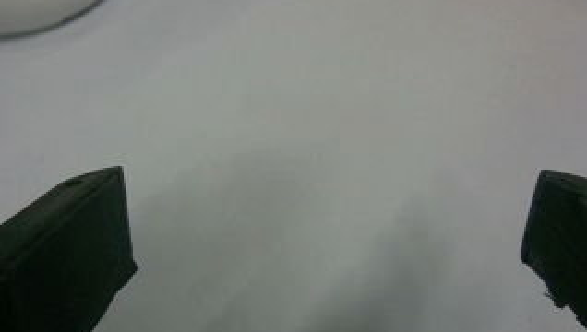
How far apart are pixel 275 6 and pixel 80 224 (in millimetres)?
179

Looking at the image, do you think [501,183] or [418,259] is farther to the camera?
[501,183]

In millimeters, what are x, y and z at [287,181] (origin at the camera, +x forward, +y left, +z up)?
(161, 3, -6)

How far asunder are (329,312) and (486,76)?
14.5 cm

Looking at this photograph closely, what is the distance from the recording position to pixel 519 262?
15.2cm

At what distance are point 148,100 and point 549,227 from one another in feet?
0.508

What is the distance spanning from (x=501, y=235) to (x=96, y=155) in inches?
6.41

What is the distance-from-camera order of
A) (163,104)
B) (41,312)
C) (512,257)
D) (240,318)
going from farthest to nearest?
(163,104), (512,257), (240,318), (41,312)

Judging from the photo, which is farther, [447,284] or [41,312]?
[447,284]

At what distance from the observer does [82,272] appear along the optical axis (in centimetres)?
7.1

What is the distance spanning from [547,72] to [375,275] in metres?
0.150

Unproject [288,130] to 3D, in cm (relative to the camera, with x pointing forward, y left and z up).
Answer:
(17.4, 0.2, 1.6)

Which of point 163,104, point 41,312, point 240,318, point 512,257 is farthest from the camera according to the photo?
point 163,104

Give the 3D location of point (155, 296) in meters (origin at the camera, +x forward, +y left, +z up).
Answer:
(0.132, 0.046, -0.043)

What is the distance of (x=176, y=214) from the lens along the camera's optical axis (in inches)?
5.84

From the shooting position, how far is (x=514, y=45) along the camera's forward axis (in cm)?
21.9

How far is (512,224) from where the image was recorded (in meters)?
0.160

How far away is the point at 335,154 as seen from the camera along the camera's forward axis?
0.558 ft

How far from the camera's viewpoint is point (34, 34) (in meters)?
0.190

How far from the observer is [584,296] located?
2.86 inches

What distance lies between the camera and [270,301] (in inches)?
5.32

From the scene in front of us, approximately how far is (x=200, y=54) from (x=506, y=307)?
168 millimetres

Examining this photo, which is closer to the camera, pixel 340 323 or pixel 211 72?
pixel 340 323
